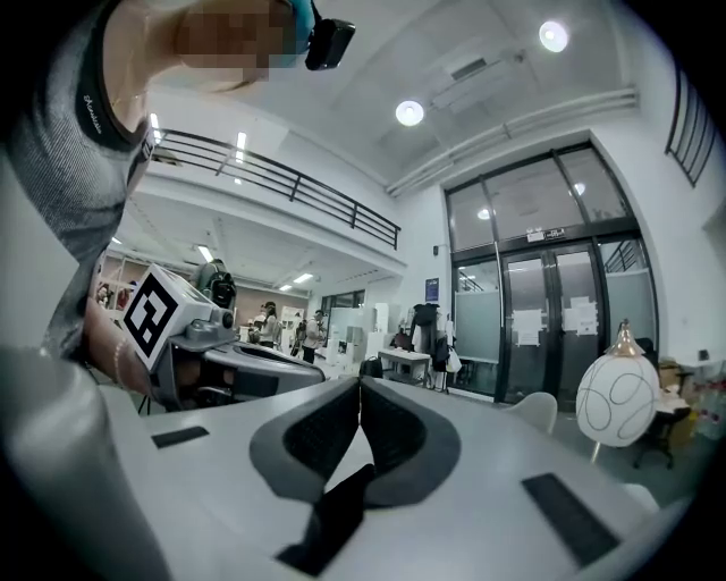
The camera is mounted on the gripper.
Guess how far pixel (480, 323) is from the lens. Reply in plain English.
In camera coordinates, pixel (480, 323) has a depth of 2.64 m.
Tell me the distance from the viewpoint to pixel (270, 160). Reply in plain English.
Pixel (270, 160) lies at roughly 2.31 m from the camera.
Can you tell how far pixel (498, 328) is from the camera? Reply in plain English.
In camera coordinates, pixel (498, 328) has a depth of 2.37 m.
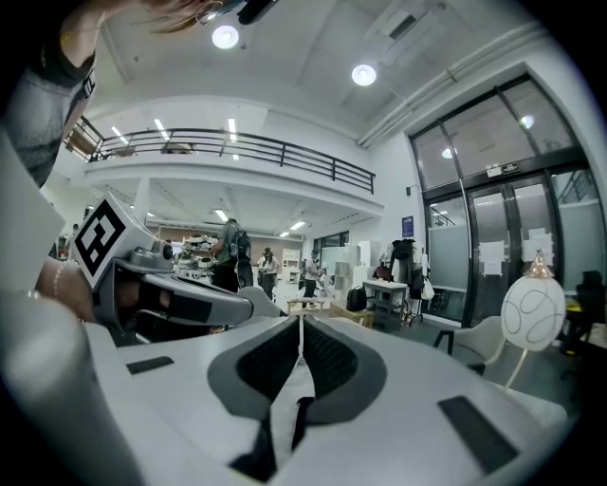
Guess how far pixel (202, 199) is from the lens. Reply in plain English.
In camera coordinates, pixel (202, 199) has a depth of 3.44 m.
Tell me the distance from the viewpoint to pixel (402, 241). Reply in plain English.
Pixel (402, 241) lies at roughly 2.56 m from the camera.
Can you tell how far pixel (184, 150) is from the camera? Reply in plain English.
In camera coordinates, pixel (184, 150) has a depth of 2.19 m.
